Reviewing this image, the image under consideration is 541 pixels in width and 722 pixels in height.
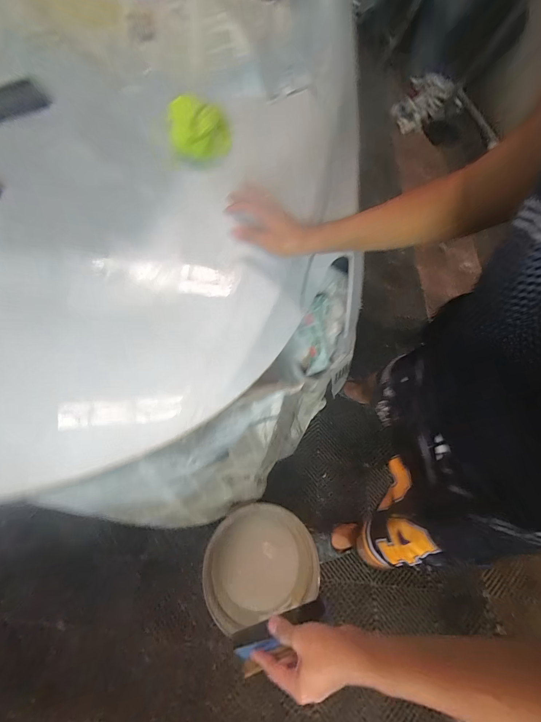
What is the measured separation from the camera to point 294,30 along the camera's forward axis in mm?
672

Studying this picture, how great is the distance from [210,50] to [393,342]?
50.28 inches

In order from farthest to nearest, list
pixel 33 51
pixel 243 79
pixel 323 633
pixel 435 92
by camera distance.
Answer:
pixel 435 92 → pixel 243 79 → pixel 33 51 → pixel 323 633

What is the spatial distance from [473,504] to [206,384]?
0.472 m

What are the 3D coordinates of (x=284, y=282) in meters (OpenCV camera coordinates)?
(0.028, -0.151, 0.563)

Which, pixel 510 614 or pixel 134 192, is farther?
pixel 510 614

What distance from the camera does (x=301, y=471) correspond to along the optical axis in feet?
3.979

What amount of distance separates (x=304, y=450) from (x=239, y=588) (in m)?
0.527

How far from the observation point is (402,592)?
1014 millimetres

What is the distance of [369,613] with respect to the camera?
987 millimetres

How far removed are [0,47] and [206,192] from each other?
514 millimetres

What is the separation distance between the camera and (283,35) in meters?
0.640

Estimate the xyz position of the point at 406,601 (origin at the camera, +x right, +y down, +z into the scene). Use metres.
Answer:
(0.468, 0.825, 1.001)

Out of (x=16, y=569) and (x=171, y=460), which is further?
(x=16, y=569)

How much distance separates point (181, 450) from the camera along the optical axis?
0.571m

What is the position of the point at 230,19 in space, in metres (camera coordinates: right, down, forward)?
(-0.076, -0.644, 0.550)

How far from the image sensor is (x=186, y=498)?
0.666m

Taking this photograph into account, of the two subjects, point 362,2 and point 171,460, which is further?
point 362,2

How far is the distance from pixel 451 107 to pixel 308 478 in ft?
8.646

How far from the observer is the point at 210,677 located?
0.872 metres

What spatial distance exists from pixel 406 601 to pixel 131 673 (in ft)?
2.905

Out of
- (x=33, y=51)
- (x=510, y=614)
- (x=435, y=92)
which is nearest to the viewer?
(x=33, y=51)

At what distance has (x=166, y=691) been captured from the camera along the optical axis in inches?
33.23
